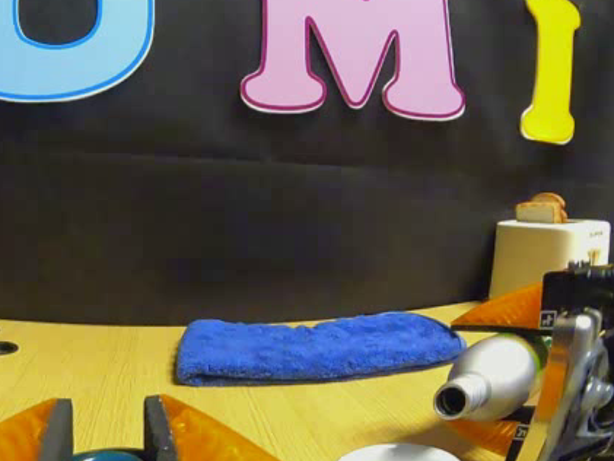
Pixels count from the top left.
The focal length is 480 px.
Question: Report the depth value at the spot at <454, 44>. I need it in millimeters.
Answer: 685 millimeters

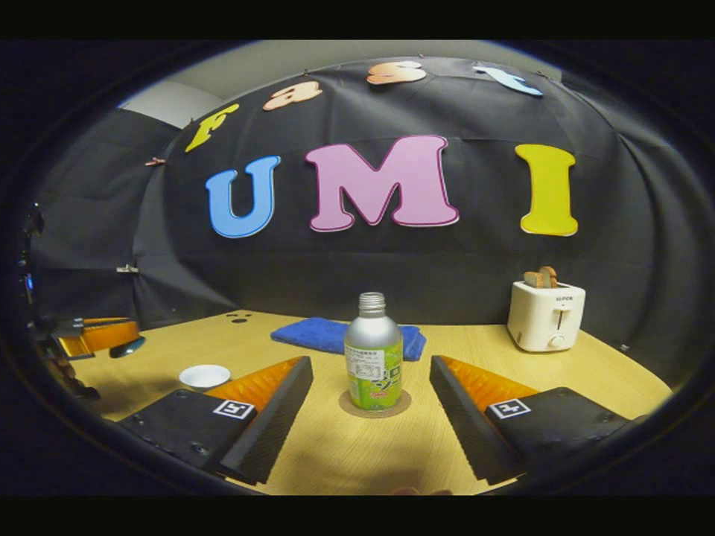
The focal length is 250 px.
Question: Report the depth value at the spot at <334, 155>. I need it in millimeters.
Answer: 573 millimeters

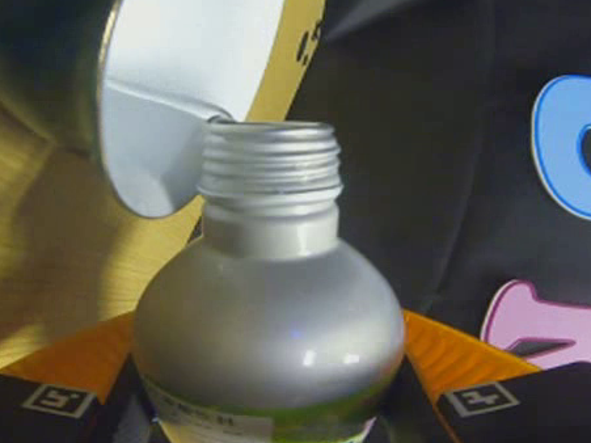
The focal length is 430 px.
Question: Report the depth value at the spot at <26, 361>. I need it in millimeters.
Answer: 89 millimeters

